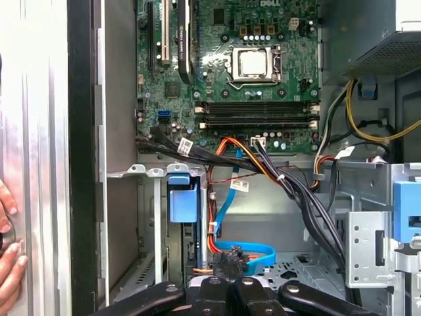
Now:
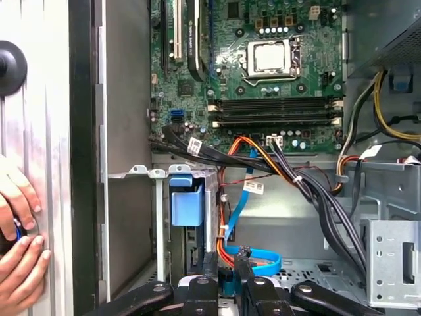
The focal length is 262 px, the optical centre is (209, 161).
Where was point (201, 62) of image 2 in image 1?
[190, 65]
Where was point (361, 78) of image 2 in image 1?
[334, 85]
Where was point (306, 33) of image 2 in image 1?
[286, 42]
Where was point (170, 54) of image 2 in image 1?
[157, 56]
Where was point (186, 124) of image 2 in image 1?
[173, 124]
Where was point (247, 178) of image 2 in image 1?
[233, 177]
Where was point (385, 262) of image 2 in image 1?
[361, 248]
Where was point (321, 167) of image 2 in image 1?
[299, 166]
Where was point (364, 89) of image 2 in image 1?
[337, 96]
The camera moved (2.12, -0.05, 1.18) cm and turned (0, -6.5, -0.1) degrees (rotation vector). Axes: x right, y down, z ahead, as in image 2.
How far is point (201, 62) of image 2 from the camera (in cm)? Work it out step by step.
Match in image 1: (190, 65)
Lens distortion: small
Without the rotation = (190, 65) rotated by (0, 6.5, 0.1) degrees = (220, 65)
Parallax in x = 220 - 201 = 19 px
Pixels from centre = 220 - 209 = 11 px
Depth = (focal length · move right - pixels from centre · move ahead) / parallax = (262 · 2.12 - 11 · 1.18) / 19 = (555.44 - 12.98) / 19 = 542.46 / 19 = 28.6 cm
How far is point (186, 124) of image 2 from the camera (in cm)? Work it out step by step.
Match in image 1: (173, 124)
Lens distortion: small
Without the rotation = (173, 124) rotated by (0, 6.5, 0.1) degrees = (203, 124)
Parallax in x = 203 - 186 = 17 px
Pixels from centre = 203 - 209 = -6 px
Depth = (focal length · move right - pixels from centre · move ahead) / parallax = (262 · 2.12 - (-6) · 1.18) / 17 = (555.44 - (-7.08)) / 17 = 562.52 / 17 = 33.1 cm
